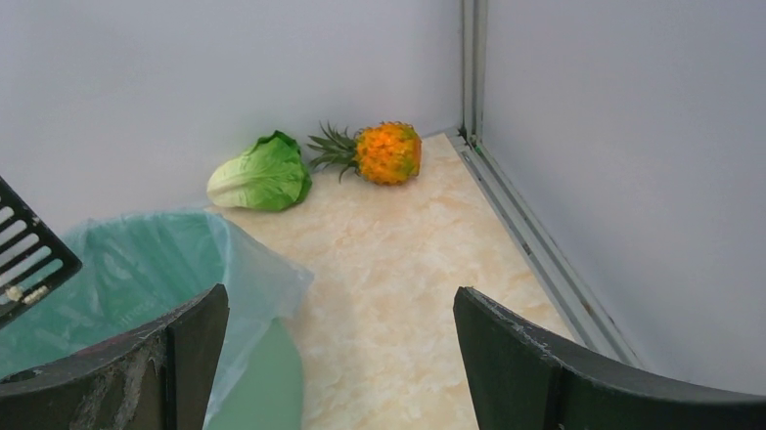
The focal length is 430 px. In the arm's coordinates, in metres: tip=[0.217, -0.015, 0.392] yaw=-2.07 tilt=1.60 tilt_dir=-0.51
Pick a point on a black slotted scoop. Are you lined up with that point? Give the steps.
Black slotted scoop: at (4, 259)
Spot straight below the gripper: below the image
Offset right in the image ≈ -0.244 m
Offset up in the image ≈ 0.094 m
Image right, in the arm's axes = (cos(yaw), sin(yaw)) = (cos(-2.07), sin(-2.07)) = (-0.479, -0.878)
Image up, in the arm's axes = (-sin(yaw), cos(yaw)) = (0.878, -0.479)
Move = offset right × image right + offset up × image up = -0.244 × (-0.479, -0.878) + 0.094 × (0.878, -0.479) = (0.199, 0.169) m
Target = tip + move = (0.217, -0.015) + (0.199, 0.169) = (0.416, 0.154) m
Length of the move = √(0.199² + 0.169²) = 0.261 m
Lined up (within 0.02 m)? 0.261 ≥ 0.02, so no
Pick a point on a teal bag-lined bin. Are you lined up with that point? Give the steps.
Teal bag-lined bin: at (157, 256)
Spot straight below the gripper: below the image
Offset right in the image ≈ -0.226 m
Offset up in the image ≈ 0.183 m
Image right, in the arm's axes = (cos(yaw), sin(yaw)) = (cos(-2.07), sin(-2.07)) = (-0.479, -0.878)
Image up, in the arm's axes = (-sin(yaw), cos(yaw)) = (0.878, -0.479)
Move = offset right × image right + offset up × image up = -0.226 × (-0.479, -0.878) + 0.183 × (0.878, -0.479) = (0.269, 0.111) m
Target = tip + move = (0.217, -0.015) + (0.269, 0.111) = (0.486, 0.096) m
Length of the move = √(0.269² + 0.111²) = 0.291 m
Lined up (within 0.02 m)? 0.291 ≥ 0.02, so no
